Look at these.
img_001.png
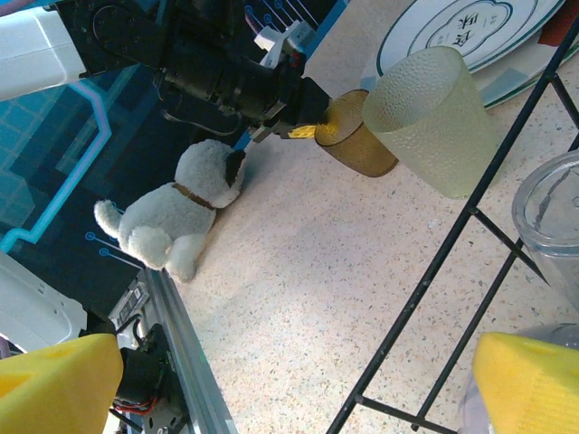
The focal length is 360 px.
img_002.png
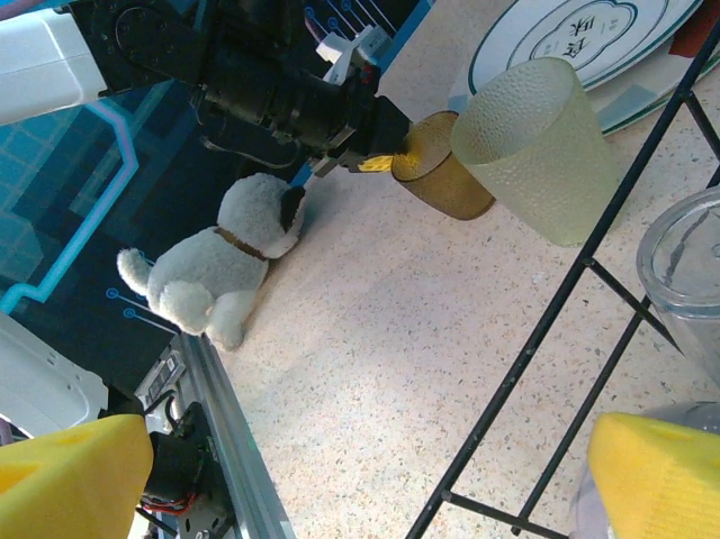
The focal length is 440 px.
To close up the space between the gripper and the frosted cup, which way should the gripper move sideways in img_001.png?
right
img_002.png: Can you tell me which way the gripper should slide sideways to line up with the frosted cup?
right
